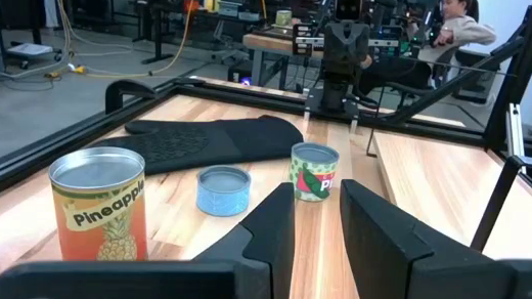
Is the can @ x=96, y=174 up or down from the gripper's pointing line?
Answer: To aim directly at the can @ x=96, y=174, the end effector must shift, in its own frame, down.
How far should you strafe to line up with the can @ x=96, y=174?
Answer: From here, 6.2 inches to the left.
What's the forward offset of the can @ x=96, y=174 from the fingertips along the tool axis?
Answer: That'd be 5.2 inches.
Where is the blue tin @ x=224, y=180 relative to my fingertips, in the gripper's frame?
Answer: Shift 3.4 inches to the left, 5.3 inches down and 10.7 inches forward.
